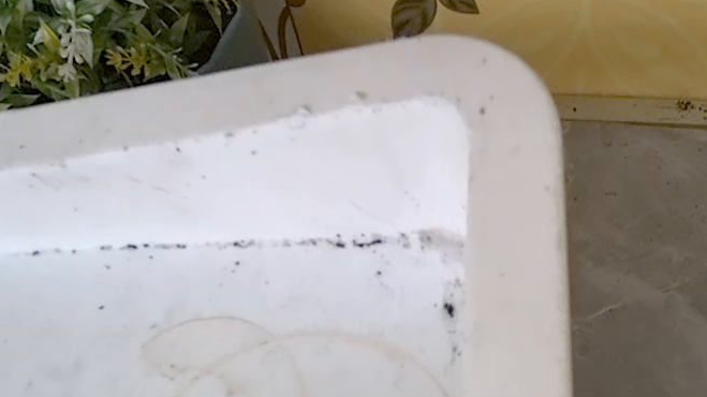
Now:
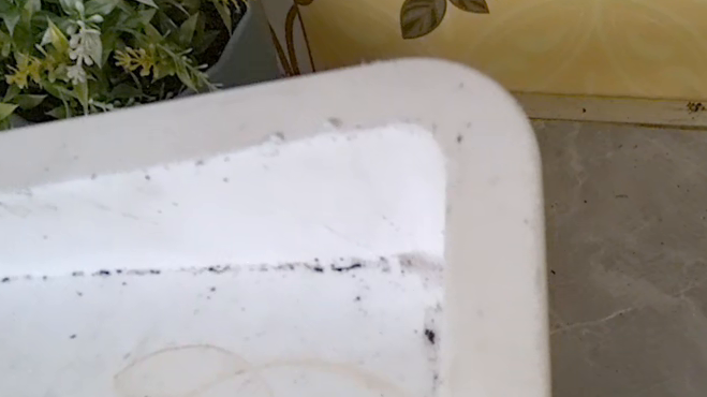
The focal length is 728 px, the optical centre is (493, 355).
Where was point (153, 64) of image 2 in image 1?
[144, 64]
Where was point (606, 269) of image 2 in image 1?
[596, 266]
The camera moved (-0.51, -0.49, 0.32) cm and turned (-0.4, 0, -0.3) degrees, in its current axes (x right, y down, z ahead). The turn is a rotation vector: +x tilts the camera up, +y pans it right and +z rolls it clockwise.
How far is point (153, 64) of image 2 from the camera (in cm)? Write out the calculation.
In image 1: (144, 64)
Lens distortion: small, but non-square pixels can throw off triangulation
Depth by eye ≈ 30.5 cm
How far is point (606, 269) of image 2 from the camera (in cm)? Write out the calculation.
In image 1: (596, 266)
Lens distortion: small
Corrected for the turn = (596, 266) rotated by (0.4, 0, 0.3) degrees = (597, 261)
Parallax in x = 597 - 606 = -9 px, too small to triangulate
Depth by eye ≈ 42.5 cm
